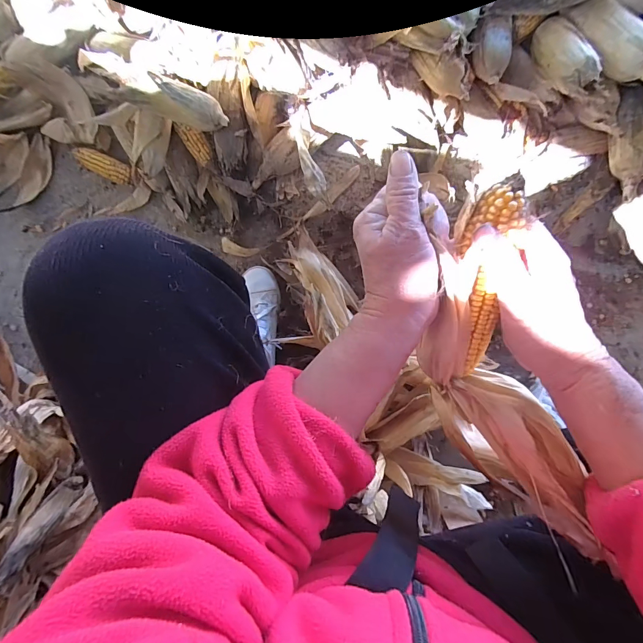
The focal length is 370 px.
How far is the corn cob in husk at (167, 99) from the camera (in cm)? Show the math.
Opposite edges: (126, 84), (225, 127)
Actual size ≈ 18.2 cm
Apparent size = sqrt((225 - 126)^2 + (127 - 84)^2) = 108 px
Depth = focal length * actual size / apparent size = 370 * 18.2 / 108 = 62.4 cm
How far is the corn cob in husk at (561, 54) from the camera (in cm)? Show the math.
Opposite edges: (539, 26), (587, 84)
Actual size ≈ 11.6 cm
Apparent size = sqrt((587 - 539)^2 + (84 - 26)^2) = 75 px
Depth = focal length * actual size / apparent size = 370 * 11.6 / 75 = 57.2 cm
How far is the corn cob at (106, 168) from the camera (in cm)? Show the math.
Opposite edges: (72, 150), (133, 180)
Actual size ≈ 13.8 cm
Apparent size = sqrt((133 - 72)^2 + (180 - 150)^2) = 68 px
Depth = focal length * actual size / apparent size = 370 * 13.8 / 68 = 75.1 cm
